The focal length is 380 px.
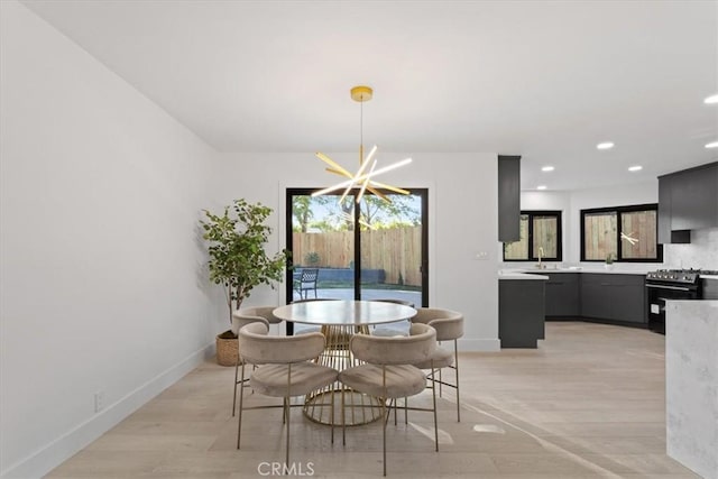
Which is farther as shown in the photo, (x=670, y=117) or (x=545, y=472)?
(x=670, y=117)

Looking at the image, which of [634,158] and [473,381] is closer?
[473,381]

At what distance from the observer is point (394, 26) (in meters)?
2.15

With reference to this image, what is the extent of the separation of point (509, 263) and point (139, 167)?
6.58 m

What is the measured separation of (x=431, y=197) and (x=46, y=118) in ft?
12.6

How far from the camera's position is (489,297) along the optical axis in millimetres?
4867

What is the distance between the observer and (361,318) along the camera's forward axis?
2.65 metres

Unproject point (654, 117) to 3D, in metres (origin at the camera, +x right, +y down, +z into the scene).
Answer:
(2.76, -1.14, 3.57)

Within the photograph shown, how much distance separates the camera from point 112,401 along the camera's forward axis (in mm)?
2754

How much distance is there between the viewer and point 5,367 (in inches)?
76.0

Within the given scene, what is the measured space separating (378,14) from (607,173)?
559 centimetres

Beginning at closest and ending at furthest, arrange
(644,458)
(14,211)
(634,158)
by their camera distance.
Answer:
(14,211) → (644,458) → (634,158)

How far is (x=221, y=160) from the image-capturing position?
16.0 feet

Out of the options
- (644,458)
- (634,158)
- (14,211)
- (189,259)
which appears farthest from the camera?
(634,158)

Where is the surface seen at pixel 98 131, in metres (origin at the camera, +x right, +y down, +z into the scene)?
(-1.79, -0.74, 2.62)

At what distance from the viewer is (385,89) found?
2955 mm

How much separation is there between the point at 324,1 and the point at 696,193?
624cm

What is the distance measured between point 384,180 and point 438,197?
73cm

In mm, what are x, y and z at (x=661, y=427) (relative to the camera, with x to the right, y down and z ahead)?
(2160, 1346, 2732)

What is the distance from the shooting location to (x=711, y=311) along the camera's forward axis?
7.29 ft

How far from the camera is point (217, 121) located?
3.75 m

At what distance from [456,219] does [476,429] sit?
8.92 ft

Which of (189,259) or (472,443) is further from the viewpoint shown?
(189,259)
